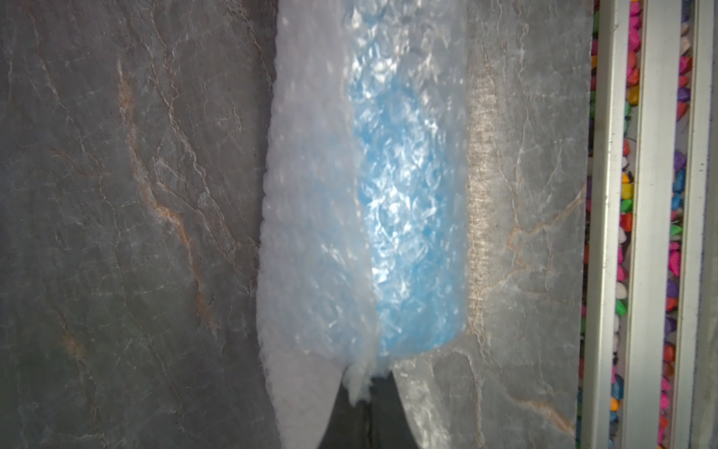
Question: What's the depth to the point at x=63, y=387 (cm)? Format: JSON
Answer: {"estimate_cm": 17.7}

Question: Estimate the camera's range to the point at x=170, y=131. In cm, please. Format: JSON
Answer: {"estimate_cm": 16.5}

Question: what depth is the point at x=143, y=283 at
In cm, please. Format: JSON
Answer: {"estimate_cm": 17.1}

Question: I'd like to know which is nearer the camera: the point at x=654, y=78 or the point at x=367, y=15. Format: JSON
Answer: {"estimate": "point at x=367, y=15"}

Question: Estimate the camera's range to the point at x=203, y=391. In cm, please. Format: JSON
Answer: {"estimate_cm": 17.2}

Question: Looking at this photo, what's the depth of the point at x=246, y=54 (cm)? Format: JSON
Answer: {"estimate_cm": 16.0}

